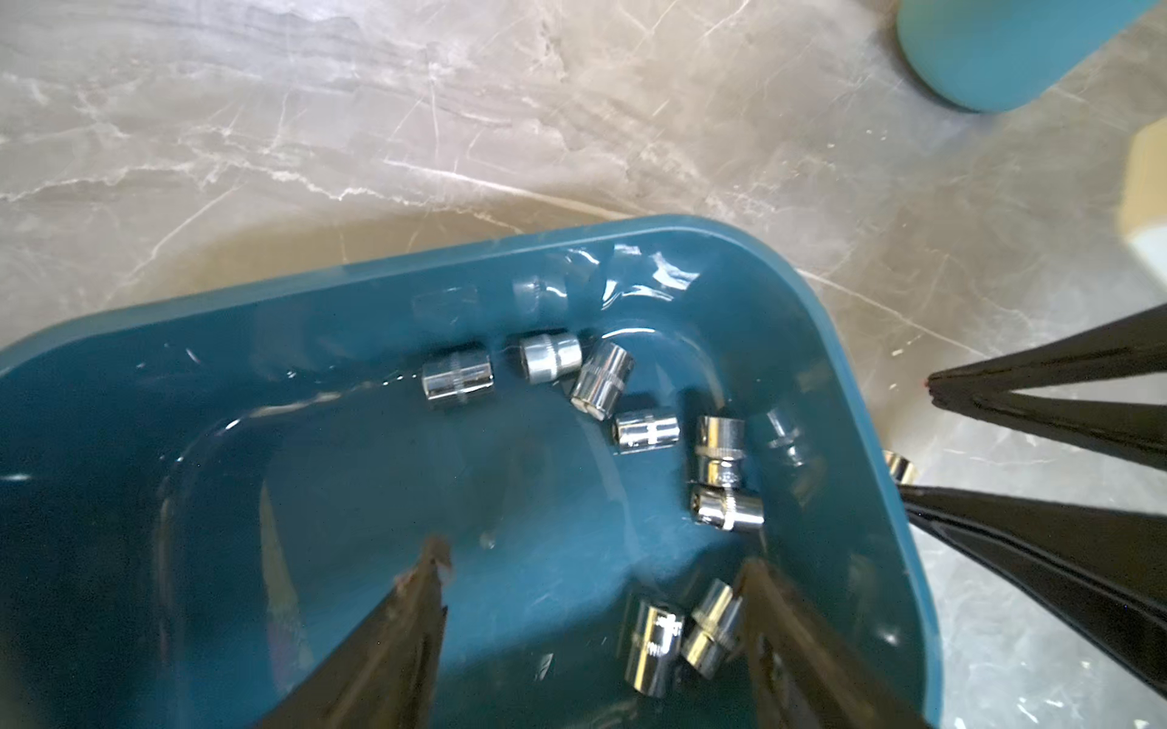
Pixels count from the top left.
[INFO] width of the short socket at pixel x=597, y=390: 0.019 m.
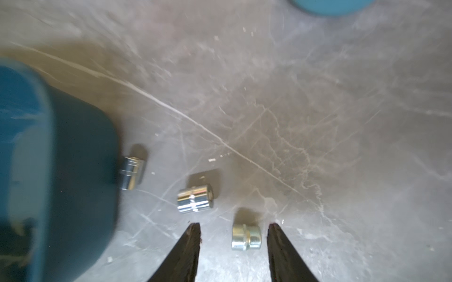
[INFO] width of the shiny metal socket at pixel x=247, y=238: 0.025 m.
